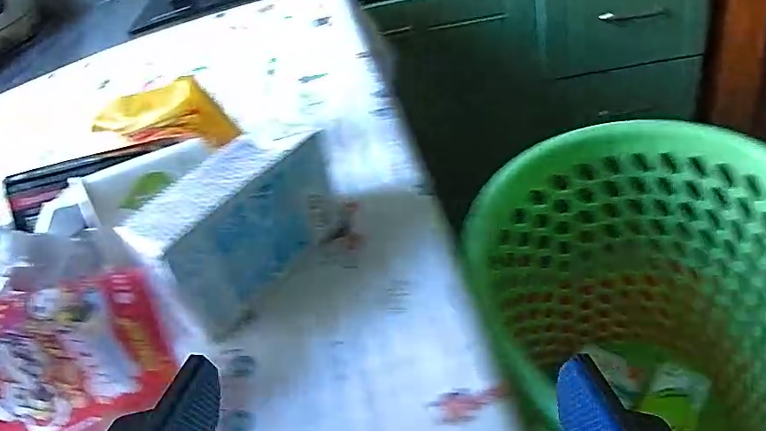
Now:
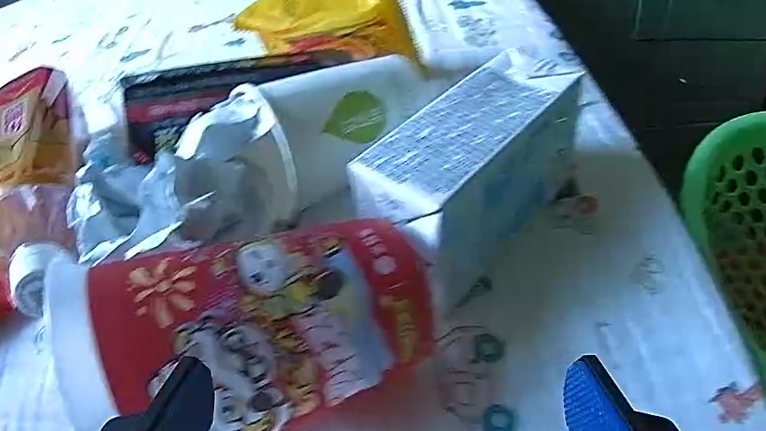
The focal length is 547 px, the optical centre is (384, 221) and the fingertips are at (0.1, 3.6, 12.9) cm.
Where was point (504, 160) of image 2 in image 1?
[228, 213]
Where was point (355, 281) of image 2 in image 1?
[103, 309]
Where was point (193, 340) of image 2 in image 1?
out of view
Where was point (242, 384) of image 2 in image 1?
[26, 379]
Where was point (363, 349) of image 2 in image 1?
[109, 358]
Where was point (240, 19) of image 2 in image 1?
[94, 122]
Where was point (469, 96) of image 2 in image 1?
[218, 165]
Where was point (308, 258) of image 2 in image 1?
[74, 295]
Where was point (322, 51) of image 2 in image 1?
[153, 141]
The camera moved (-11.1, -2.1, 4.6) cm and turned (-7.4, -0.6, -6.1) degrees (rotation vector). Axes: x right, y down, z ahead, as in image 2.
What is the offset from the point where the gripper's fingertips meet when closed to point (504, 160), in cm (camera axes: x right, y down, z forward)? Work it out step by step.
Match in image 1: (228, 213)
Lens distortion: small
Without the rotation = (228, 213) rotated by (7.4, 0.6, 6.1) degrees = (238, 126)
Parallax in x = 238 − 504 = -266 px
Pixels from centre = 238 − 384 = -146 px
Depth = (focal length × move right − pixels from centre × move ahead) / parallax = (547 × (-11.1) − (-146) × 4.6) / (-266) = (-6071.7 − (-671.6)) / (-266) = -5400.1 / (-266) = 20.3 cm
Right of the camera ≈ 4.6 cm
Down from the camera ≈ -2.3 cm
Offset = (right, down, depth) − fingertips = (4.6, -2.3, 20.3) − (0.1, 3.6, 12.9) = (4.5, -5.9, 7.4) cm
Between the fingers? no
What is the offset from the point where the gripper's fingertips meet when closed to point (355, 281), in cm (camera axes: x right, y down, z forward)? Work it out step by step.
Match in image 1: (103, 309)
Lens distortion: too large to triangulate
Estimated depth ≈ 16.6 cm
Right of the camera = (x − centre x) × depth / focal length = (355 − 384) × 16.6 / 547 = -0.9 cm
Down from the camera = (y − centre y) × depth / focal length = (281 − 221) × 16.6 / 547 = 1.8 cm
Offset = (right, down, depth) − fingertips = (-0.9, 1.8, 16.6) − (0.1, 3.6, 12.9) = (-1.0, -1.8, 3.7) cm
Between the fingers? no
